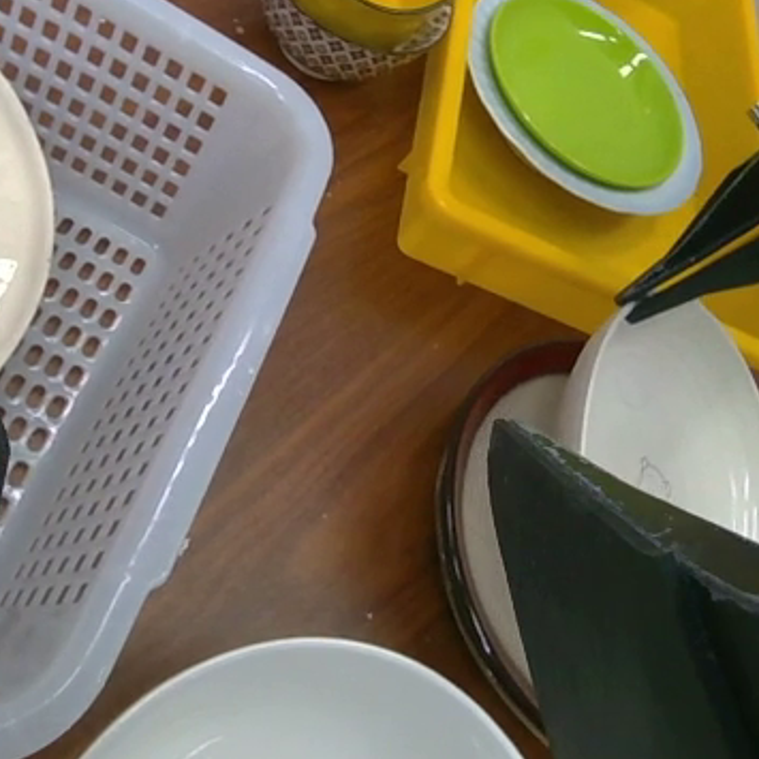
If the robot picked up the bowl at <341, 721>, it would carry it to the plastic bin at <187, 152> by moving it to the left in the frame.
The plastic bin at <187, 152> is the target; the vertical direction the bowl at <341, 721> needs to travel in the image is up.
